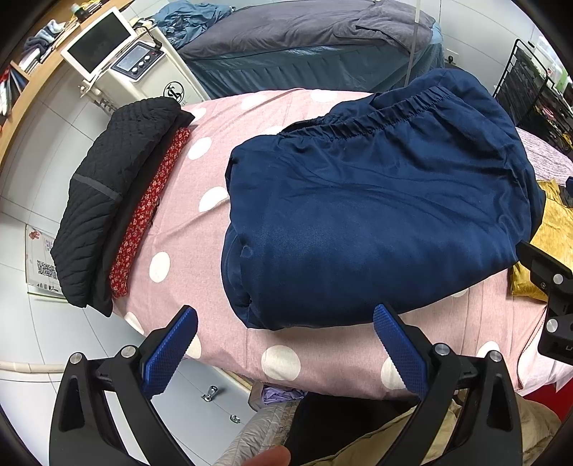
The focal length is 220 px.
Question: Does the camera see the black quilted garment at pixel column 104, row 186 from a shorter distance than point column 356, row 345? Return JSON.
Answer: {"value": false}

Question: What distance is there between point column 120, row 167 and the pink polka-dot cover at pixel column 322, row 355 (centimetres)? Return JSON.
Answer: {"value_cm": 55.7}

Question: When you look at this picture and think about how far things are from the camera, which would you say is nearer, point column 323, row 334 or point column 338, row 75? Return JSON.
Answer: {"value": "point column 323, row 334"}

Question: Can you measure the black quilted garment at pixel column 104, row 186 to point column 114, row 201 (centimetres)? Return JSON.
Answer: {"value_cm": 4.6}

Question: how far between point column 356, row 345 and point column 333, row 378
I need it in centimetres. Return JSON.
Answer: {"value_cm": 7.0}

Question: The pink polka-dot cover at pixel column 322, row 355 closer than 10 centimetres to the lens? Return JSON.
Answer: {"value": false}

